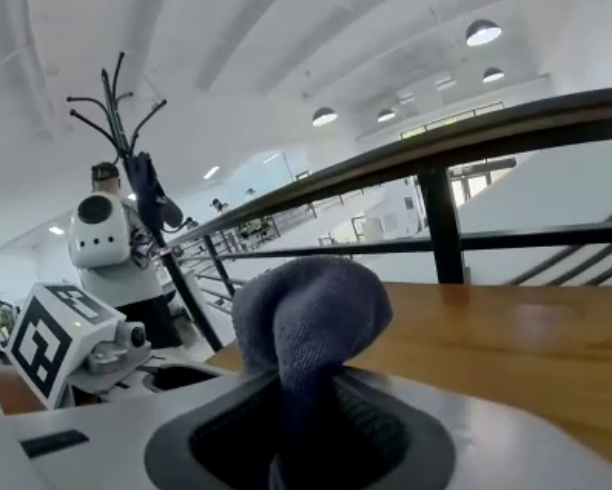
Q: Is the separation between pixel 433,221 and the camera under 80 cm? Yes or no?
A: yes
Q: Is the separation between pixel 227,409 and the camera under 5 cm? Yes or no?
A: no
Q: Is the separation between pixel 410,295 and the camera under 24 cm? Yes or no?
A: no
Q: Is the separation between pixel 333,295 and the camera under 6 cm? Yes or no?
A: no
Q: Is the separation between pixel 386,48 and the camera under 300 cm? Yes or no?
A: no
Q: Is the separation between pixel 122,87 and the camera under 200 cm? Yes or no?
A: no
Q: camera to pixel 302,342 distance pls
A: 9.6 cm
